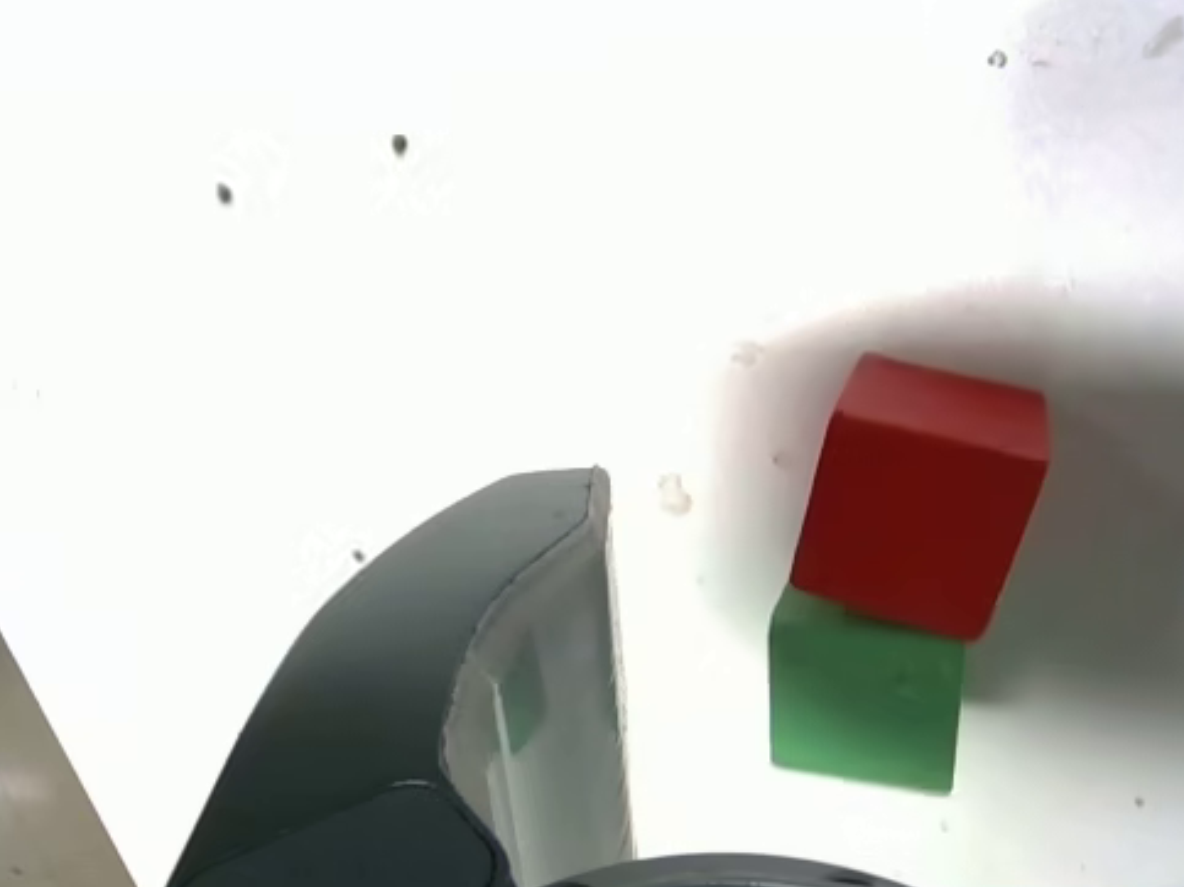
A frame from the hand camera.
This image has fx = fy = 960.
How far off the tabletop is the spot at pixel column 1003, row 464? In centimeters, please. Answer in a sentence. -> Relative to the tabletop, the height of the spot at pixel column 1003, row 464 is 4.0 centimetres.
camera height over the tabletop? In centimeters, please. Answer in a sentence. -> The camera is 21.6 centimetres above the tabletop.
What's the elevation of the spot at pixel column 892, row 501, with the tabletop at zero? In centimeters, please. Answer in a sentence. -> Relative to the tabletop, the height of the spot at pixel column 892, row 501 is 4.0 centimetres.
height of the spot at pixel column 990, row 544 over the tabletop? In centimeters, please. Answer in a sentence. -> Relative to the tabletop, the height of the spot at pixel column 990, row 544 is 4.0 centimetres.
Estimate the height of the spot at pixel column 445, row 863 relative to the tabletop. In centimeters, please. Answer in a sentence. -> Measured up from the tabletop, the spot at pixel column 445, row 863 is at 17.3 centimetres.
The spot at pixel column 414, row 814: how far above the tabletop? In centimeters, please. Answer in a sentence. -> The spot at pixel column 414, row 814 is 17.0 centimetres above the tabletop.
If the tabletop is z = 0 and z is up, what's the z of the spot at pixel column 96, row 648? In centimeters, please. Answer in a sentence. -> Relative to the tabletop, the height of the spot at pixel column 96, row 648 is 0.0 centimetres.
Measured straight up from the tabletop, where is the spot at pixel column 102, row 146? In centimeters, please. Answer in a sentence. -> The spot at pixel column 102, row 146 is 0.0 centimetres above the tabletop.
